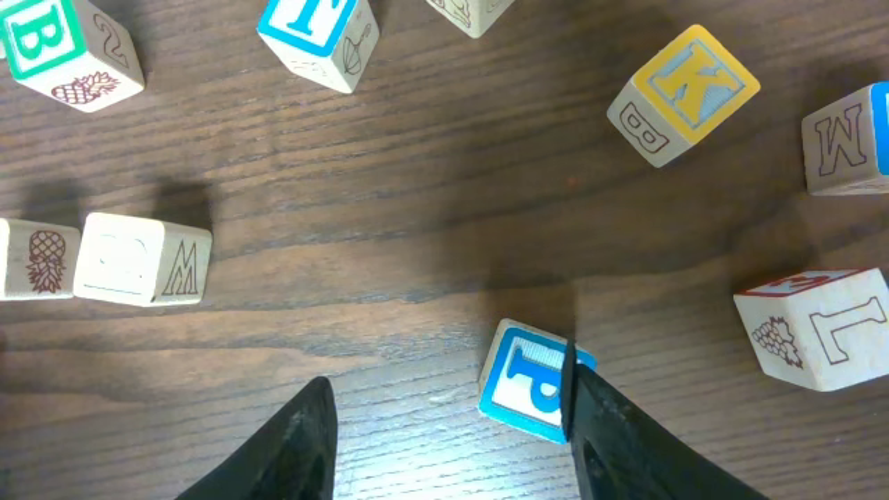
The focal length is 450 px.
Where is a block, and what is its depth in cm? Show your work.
Position in the image: (692, 85)
Edge pixels: (649, 62), (710, 130)
Apparent size = √((710 - 649)² + (130 - 62)²) = 91 px
Physical size ≈ 2.9 cm
Depth = focal length · physical size / apparent size = 450 · 2.9 / 91 = 14.3 cm
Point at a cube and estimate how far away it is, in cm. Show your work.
Position in the image: (520, 382)
Edge pixels: (516, 427), (550, 334)
Apparent size = √((550 - 516)² + (427 - 334)²) = 99 px
Physical size ≈ 3.1 cm
Depth = focal length · physical size / apparent size = 450 · 3.1 / 99 = 14.1 cm
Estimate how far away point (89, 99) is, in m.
0.185
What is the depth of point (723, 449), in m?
0.162
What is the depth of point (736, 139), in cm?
17.1
